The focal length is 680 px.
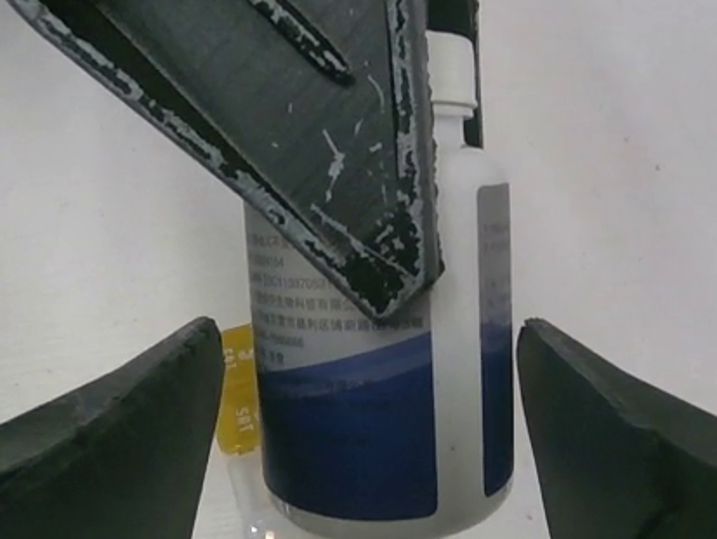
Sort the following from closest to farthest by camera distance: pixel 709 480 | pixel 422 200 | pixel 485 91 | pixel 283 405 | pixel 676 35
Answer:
1. pixel 709 480
2. pixel 422 200
3. pixel 283 405
4. pixel 485 91
5. pixel 676 35

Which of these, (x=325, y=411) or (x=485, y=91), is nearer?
(x=325, y=411)

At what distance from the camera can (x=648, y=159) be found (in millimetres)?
435

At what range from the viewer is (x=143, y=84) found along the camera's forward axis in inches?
3.78

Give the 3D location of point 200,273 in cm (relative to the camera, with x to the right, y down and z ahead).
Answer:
(-8.5, 0.2, 37.0)

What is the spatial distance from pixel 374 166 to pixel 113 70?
0.039 metres

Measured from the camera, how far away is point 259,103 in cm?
9.8

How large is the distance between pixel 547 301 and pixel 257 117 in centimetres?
31.0

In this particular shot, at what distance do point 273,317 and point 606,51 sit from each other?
44.2 centimetres

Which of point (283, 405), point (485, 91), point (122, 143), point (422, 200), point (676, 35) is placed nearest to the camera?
point (422, 200)

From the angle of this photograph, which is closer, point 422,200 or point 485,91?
point 422,200

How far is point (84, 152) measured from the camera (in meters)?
0.398

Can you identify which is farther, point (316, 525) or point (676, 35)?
point (676, 35)

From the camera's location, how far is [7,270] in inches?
14.19

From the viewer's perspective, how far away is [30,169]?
0.390 metres

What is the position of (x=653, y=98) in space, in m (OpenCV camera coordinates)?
(0.206, -0.120, 0.462)

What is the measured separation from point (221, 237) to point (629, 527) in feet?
1.050

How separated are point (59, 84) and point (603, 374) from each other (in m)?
0.406

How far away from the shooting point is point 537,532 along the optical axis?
0.324 metres

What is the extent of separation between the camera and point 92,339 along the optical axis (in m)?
0.347

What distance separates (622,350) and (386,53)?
32.2 cm

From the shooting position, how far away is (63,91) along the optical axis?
0.417 metres

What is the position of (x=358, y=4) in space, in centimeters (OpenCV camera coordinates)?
(0.0, -3.6, 9.2)
